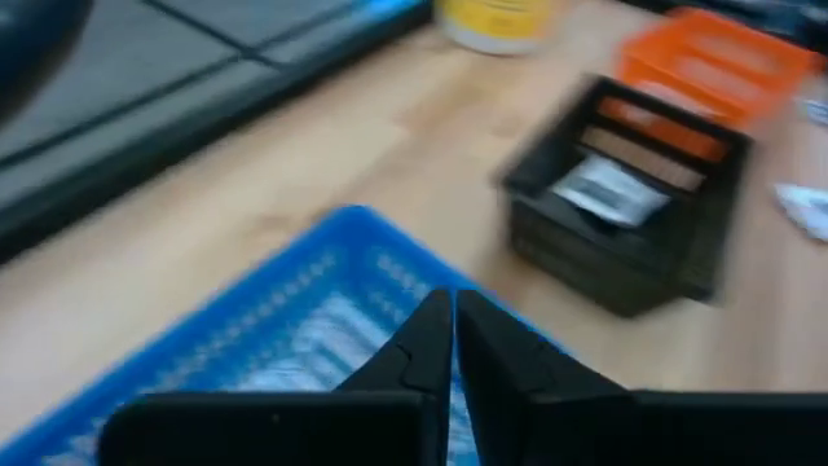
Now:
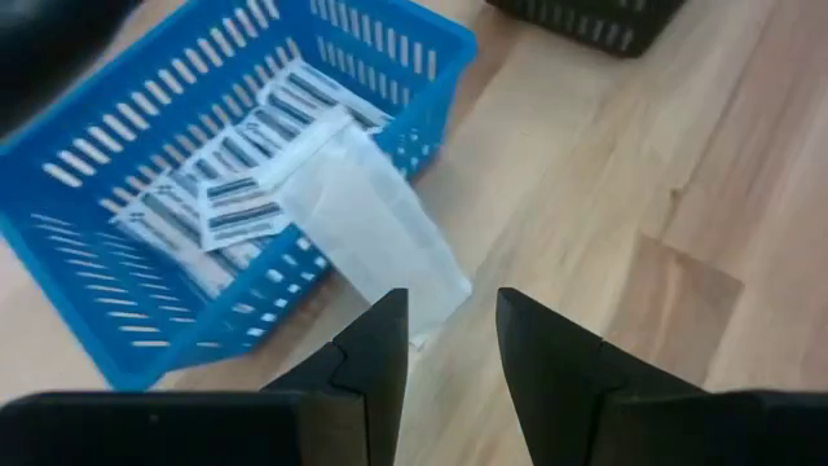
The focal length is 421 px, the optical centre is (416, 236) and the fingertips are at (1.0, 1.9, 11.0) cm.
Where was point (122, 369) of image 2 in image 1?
out of view
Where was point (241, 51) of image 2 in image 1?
[294, 297]
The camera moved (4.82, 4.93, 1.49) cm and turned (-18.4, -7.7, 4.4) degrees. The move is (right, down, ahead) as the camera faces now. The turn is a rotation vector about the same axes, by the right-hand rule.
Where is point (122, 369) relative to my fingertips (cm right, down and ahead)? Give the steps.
In image 1: out of view, so can't triangulate
Depth ~ 11.3 cm
Right of the camera = (x - centre x) * depth / focal length = (122 - 416) * 11.3 / 421 = -7.9 cm
Down from the camera = (y - centre y) * depth / focal length = (369 - 236) * 11.3 / 421 = 3.6 cm
From the fingertips = (right, down, depth) - fingertips = (-7.9, 3.6, 11.3) - (1.0, 1.9, 11.0) = (-8.9, 1.7, 0.3) cm
Between the fingers? no
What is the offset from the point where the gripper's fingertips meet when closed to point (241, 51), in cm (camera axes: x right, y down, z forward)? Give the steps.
In image 1: (294, 297)
Lens distortion: small
Without the rotation = (294, 297) rotated by (18.4, 7.7, -4.4) degrees = (353, 168)
Shift in y = 168 - 51 = 117 px
Pixels from centre = 168 - 236 = -68 px
Depth = (focal length * move down - pixels from centre * move ahead) / shift = (421 * 4.93 - (-68) * 1.49) / 117 = (2075.53 - (-101.32)) / 117 = 2176.85 / 117 = 18.6 cm
Right of the camera ~ -7.9 cm
Down from the camera ~ -8.3 cm
From the fingertips = (right, down, depth) - fingertips = (-7.9, -8.3, 18.6) - (1.0, 1.9, 11.0) = (-8.9, -10.2, 7.6) cm
Between the fingers? no
